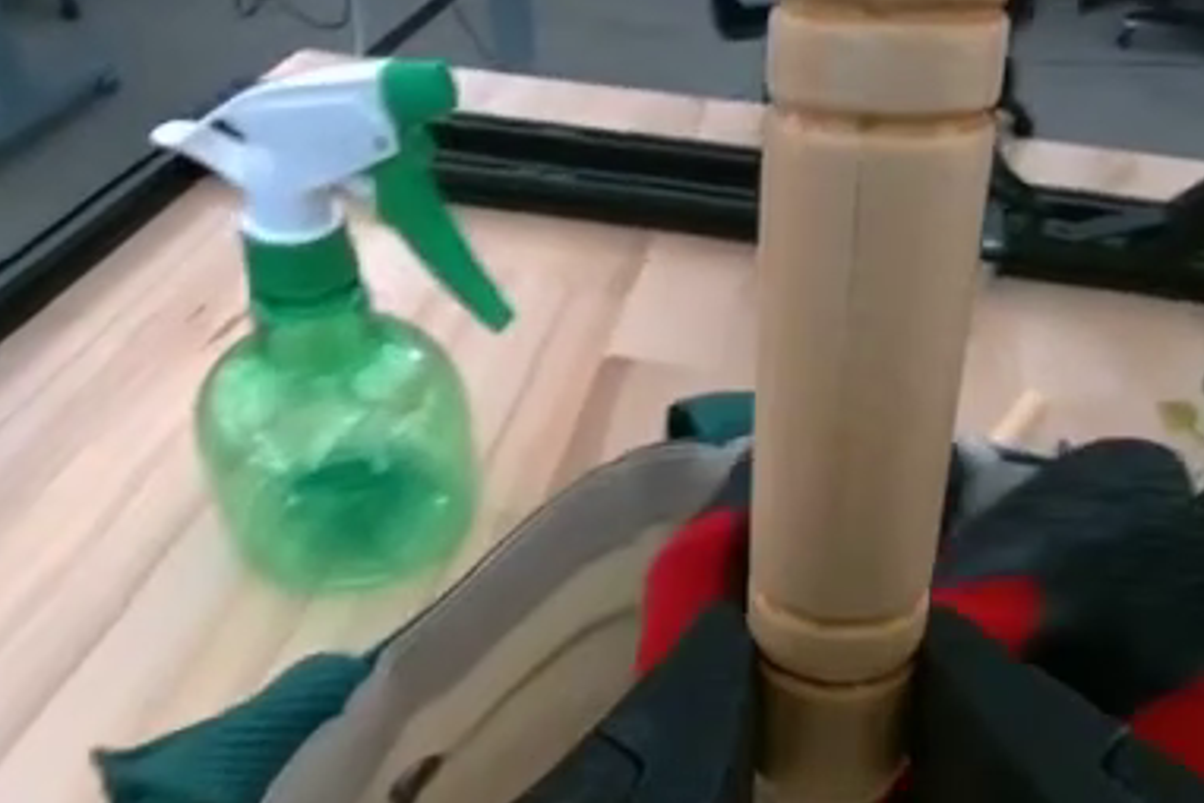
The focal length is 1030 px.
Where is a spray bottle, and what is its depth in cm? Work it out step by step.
Position in the image: (333, 406)
Opposite edges: (309, 75), (384, 579)
Apparent span = √((384 − 309)² + (579 − 75)²) = 510 px
Physical span ≈ 15.6 cm
Depth = focal length × physical span ÷ apparent span = 1030 × 15.6 ÷ 510 = 31.5 cm
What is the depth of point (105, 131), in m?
2.48
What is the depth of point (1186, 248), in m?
0.51
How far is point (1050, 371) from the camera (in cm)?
46.4
